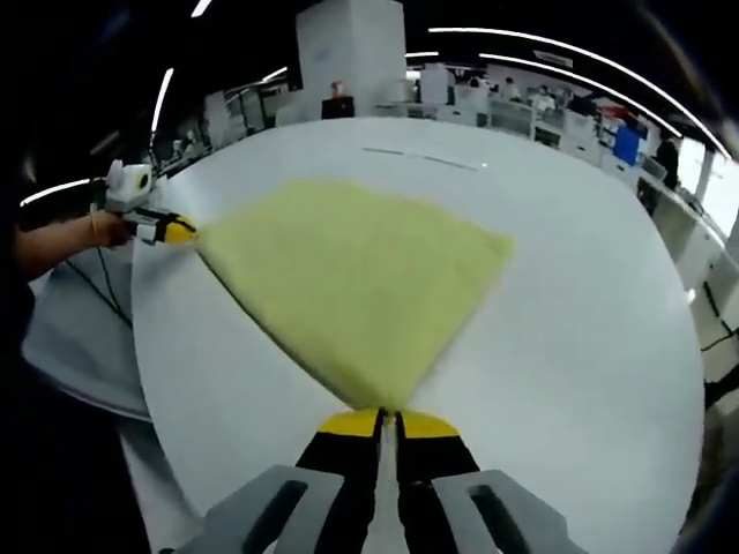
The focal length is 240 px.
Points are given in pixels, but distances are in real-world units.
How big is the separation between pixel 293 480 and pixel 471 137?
2.675 ft

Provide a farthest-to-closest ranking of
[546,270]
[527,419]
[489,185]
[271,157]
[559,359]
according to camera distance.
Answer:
[271,157] → [489,185] → [546,270] → [559,359] → [527,419]

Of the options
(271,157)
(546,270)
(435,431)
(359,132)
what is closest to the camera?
(435,431)

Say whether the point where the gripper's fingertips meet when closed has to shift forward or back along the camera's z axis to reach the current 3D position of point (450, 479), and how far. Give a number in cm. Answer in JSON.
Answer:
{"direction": "back", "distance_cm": 7.5}

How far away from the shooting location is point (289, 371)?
149 mm

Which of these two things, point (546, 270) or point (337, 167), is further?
point (337, 167)

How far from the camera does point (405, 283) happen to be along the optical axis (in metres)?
0.177

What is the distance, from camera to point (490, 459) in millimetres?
103

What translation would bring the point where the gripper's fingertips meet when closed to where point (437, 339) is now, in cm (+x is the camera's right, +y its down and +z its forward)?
(2.3, -2.8, 2.3)

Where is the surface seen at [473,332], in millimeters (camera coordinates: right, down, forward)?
(63, 25, 160)

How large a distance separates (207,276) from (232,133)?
6023 mm

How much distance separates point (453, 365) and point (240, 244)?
0.263 m

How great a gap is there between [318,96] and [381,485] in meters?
3.575

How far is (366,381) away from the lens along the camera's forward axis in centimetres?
13.1

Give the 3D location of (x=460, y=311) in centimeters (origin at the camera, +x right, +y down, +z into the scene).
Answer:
(5.4, 1.0, 16.7)

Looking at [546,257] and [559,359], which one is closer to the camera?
[559,359]

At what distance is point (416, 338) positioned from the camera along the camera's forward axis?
148 mm

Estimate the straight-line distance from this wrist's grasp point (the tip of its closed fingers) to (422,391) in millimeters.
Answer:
14

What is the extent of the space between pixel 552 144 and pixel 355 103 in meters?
2.171

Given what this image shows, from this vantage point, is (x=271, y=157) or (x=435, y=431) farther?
(x=271, y=157)

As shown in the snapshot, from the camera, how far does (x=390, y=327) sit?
0.504 ft

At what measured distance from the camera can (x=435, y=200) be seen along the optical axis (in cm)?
29.3

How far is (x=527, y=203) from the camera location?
0.950 ft

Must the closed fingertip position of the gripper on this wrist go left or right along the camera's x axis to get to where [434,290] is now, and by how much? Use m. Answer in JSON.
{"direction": "right", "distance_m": 0.025}

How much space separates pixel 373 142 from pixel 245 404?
0.637 metres

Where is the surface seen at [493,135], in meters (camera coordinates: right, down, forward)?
(0.383, -0.562, 0.651)

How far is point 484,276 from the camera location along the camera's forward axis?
194 millimetres
